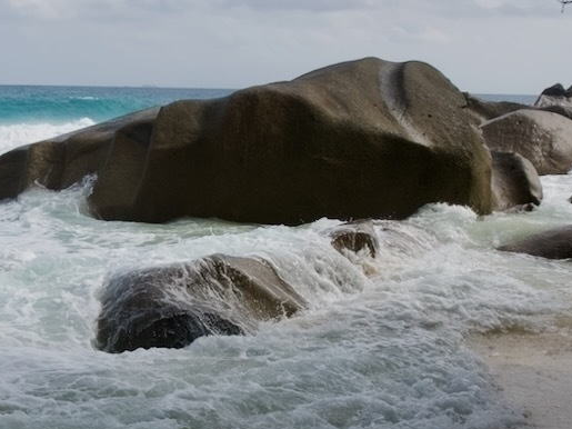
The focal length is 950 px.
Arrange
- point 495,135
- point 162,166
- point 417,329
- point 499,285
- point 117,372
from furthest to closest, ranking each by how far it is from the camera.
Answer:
point 495,135, point 162,166, point 499,285, point 417,329, point 117,372

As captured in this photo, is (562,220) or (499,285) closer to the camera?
(499,285)

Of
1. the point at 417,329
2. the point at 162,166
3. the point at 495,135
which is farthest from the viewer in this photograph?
the point at 495,135

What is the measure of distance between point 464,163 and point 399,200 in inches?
36.2

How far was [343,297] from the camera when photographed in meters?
7.08

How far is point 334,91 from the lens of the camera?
10529mm

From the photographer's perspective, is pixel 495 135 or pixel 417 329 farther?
pixel 495 135

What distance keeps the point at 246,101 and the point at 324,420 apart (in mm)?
6171

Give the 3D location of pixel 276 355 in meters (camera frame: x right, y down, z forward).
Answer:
(-0.06, 0.79, 5.36)

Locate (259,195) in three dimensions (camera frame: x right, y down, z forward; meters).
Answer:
(-0.29, -0.20, 10.11)

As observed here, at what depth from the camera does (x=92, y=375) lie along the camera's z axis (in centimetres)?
478

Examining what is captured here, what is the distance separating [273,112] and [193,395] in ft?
19.5

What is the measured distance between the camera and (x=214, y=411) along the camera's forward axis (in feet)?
14.1

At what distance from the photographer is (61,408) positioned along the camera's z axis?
4223 millimetres

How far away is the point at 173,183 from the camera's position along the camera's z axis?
33.0ft

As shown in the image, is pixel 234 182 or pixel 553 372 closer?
pixel 553 372

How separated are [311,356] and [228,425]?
3.91 feet

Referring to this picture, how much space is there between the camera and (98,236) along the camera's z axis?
9279 mm

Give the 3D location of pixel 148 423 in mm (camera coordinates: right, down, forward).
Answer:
(-601, 917, 4084)

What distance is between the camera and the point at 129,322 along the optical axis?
5.65 metres

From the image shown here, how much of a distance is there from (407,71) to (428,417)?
23.9ft

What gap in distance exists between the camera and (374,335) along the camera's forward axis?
19.3ft

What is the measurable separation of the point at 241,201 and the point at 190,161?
68cm
